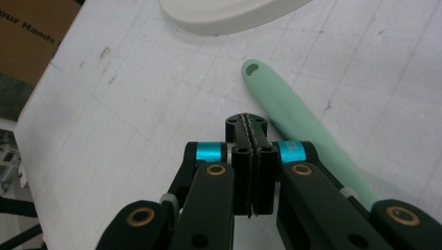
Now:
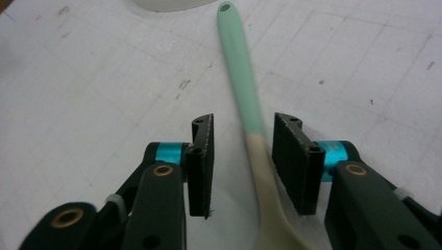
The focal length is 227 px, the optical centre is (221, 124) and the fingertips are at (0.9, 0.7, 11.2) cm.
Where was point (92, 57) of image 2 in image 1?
[146, 105]
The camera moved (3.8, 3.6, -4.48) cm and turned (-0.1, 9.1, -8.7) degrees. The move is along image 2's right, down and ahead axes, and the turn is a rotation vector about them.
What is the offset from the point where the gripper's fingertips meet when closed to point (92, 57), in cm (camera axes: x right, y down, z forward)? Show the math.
Same point in image 1: (146, 105)
Lens distortion: small
Corrected for the turn = (146, 105) rotated by (0.1, -9.1, 8.7) degrees = (108, 89)
Parallax in y = 89 - 57 = 32 px
Pixels from centre = 89 - 124 = -35 px
Depth = (focal length · move down - pixels from centre · move ahead) / parallax = (227 · 3.6 - (-35) · (-4.48)) / 32 = (817.2 - 156.8) / 32 = 660.4 / 32 = 20.6 cm
Right of the camera = (x - centre x) · depth / focal length = (92 - 221) · 20.6 / 227 = -11.7 cm
Down from the camera = (y - centre y) · depth / focal length = (57 - 124) · 20.6 / 227 = -6.1 cm
Offset = (right, down, depth) - fingertips = (-11.7, -6.1, 20.6) - (0.9, 0.7, 11.2) = (-12.6, -6.8, 9.4) cm
Between the fingers? no
